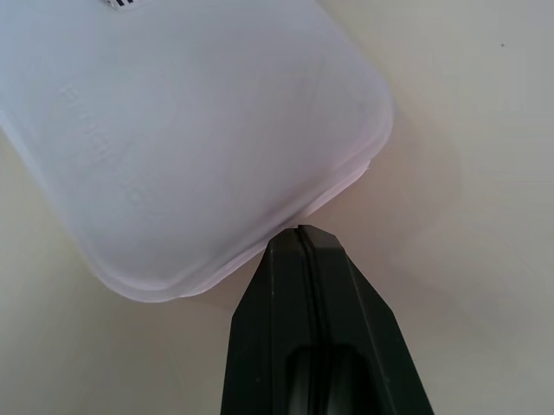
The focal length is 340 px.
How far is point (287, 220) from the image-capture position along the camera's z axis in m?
0.088

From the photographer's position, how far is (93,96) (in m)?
0.096

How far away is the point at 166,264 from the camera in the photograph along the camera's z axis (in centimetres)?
8.3

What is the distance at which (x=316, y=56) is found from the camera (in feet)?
0.316

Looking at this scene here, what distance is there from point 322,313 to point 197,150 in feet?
0.175

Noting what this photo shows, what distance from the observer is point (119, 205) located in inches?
3.44

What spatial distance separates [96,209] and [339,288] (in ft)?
0.210

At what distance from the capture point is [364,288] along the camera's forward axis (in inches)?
2.71

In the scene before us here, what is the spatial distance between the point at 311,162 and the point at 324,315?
0.042 m

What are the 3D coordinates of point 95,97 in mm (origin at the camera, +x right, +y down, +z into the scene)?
(-50, -31, 96)

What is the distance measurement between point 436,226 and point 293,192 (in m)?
0.046

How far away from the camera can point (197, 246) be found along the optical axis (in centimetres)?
8.4

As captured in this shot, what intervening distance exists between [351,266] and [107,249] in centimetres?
5.9

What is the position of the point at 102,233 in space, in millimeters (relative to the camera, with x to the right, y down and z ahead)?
(-43, 7, 86)

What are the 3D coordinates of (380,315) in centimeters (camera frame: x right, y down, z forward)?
(2.0, 2.0, 6.4)

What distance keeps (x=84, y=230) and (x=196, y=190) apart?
1.21 inches

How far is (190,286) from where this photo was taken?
0.087 metres

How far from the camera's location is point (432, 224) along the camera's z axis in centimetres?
10.1
